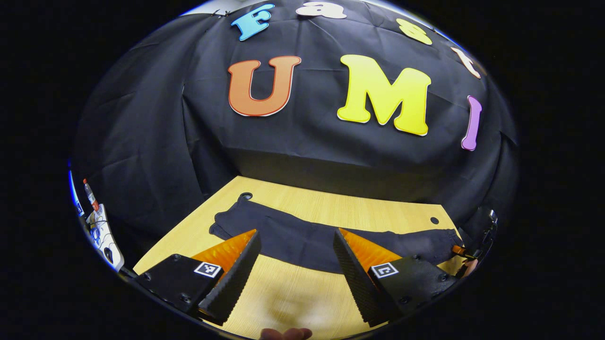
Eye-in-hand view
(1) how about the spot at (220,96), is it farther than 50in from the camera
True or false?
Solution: false
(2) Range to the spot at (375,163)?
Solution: around 51.4cm
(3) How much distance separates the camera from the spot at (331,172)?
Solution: around 58.0cm
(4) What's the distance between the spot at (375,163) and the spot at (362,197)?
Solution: around 20.1cm
